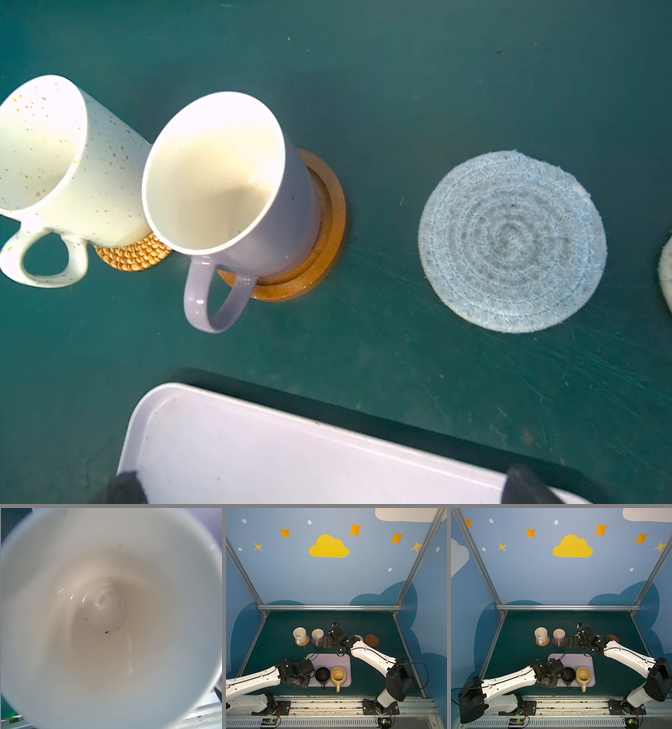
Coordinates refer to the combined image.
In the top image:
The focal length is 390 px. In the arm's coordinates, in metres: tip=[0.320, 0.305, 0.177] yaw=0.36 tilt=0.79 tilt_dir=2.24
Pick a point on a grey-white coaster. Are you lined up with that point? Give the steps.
Grey-white coaster: at (511, 240)
Going straight down, the gripper lands at: (386, 427)
Offset right in the picture ≈ 0.085 m
Offset up in the picture ≈ 0.104 m
Picture right, in the arm's axes = (cos(yaw), sin(yaw)) = (cos(0.36), sin(0.36)) = (0.936, 0.352)
Picture up, in the arm's axes = (-sin(yaw), cos(yaw)) = (-0.352, 0.936)
Move = offset right × picture right + offset up × picture up = 0.085 × (0.936, 0.352) + 0.104 × (-0.352, 0.936) = (0.043, 0.127) m
New position = tip + move = (0.320, 0.305) + (0.043, 0.127) = (0.363, 0.432) m
Length of the move = √(0.043² + 0.127²) = 0.134 m
Lined up (within 0.02 m)? 0.134 ≥ 0.02, so no
